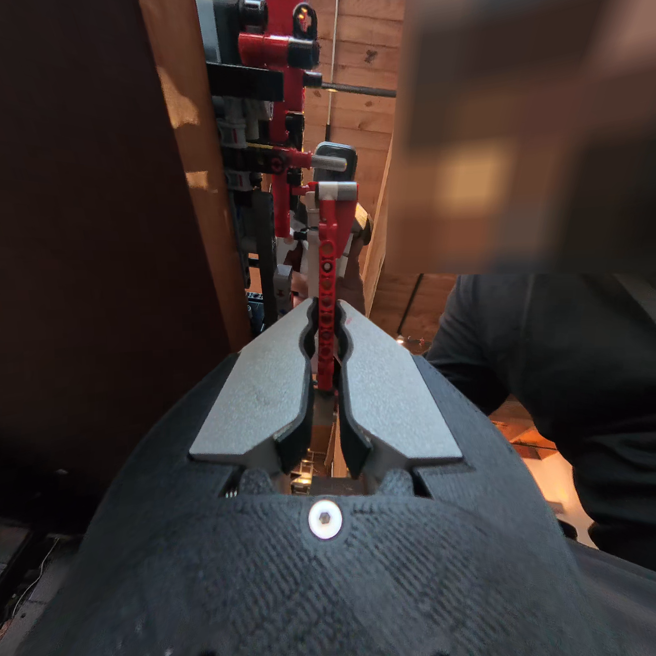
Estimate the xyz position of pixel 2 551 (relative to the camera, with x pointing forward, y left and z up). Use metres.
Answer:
(0.360, 0.425, -0.292)

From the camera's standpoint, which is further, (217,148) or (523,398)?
(523,398)

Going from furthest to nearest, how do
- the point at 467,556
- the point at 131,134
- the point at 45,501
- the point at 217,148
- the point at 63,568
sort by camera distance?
the point at 63,568 → the point at 45,501 → the point at 217,148 → the point at 131,134 → the point at 467,556

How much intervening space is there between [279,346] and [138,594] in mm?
67

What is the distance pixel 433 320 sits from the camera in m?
3.851

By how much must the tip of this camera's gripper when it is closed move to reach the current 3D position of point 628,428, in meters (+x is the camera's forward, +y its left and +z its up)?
(0.067, -0.239, -0.095)

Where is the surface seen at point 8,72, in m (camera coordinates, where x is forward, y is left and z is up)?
(0.065, 0.076, 0.060)

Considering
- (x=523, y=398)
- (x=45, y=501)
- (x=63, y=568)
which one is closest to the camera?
(x=523, y=398)

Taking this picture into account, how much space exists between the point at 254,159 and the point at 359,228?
4.65 inches

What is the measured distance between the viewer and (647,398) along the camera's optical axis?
20.5cm

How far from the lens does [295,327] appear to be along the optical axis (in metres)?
0.108

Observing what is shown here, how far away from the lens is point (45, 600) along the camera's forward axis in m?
0.426

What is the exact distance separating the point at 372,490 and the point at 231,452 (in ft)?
0.148

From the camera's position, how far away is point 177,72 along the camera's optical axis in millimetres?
71

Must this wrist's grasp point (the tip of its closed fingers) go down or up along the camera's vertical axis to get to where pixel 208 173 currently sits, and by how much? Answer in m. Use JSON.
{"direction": "up", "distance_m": 0.036}

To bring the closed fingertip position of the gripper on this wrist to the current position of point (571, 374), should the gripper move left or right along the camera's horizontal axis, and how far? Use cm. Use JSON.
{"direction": "right", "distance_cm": 21.1}

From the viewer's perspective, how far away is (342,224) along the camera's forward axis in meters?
0.120

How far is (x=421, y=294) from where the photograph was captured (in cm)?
358.0

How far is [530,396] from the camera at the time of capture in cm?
28.5

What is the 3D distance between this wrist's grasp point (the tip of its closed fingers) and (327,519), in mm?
112

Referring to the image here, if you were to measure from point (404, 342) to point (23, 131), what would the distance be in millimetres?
4243

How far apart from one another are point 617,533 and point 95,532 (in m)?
0.358

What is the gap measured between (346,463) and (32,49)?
5.04 inches

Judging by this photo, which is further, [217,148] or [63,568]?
[63,568]

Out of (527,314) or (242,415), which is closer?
(242,415)

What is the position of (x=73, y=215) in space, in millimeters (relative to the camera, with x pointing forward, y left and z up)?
(87, 81, 36)

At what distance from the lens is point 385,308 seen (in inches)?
150.54
